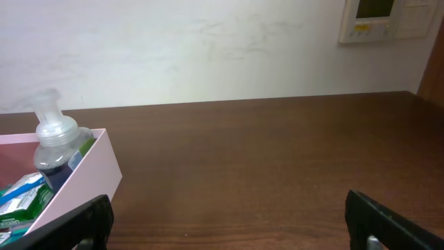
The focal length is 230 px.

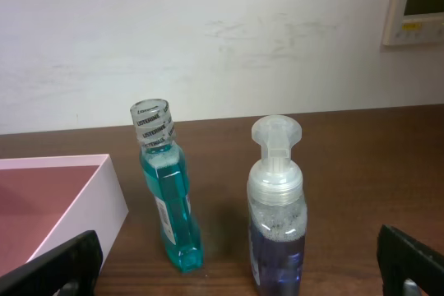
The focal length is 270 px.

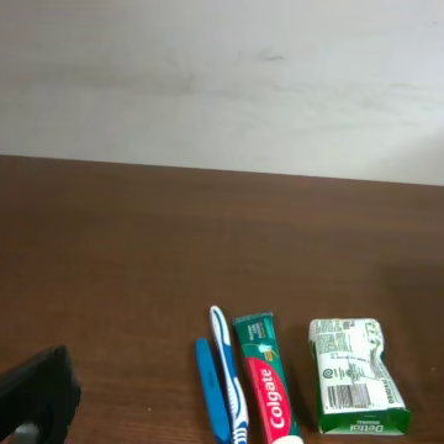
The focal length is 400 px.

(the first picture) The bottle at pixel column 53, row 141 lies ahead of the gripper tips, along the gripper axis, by 0.15 m.
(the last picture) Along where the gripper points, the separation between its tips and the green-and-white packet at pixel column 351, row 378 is 0.12 m.
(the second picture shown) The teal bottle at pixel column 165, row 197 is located 0.14 m from the end effector's fingertips.
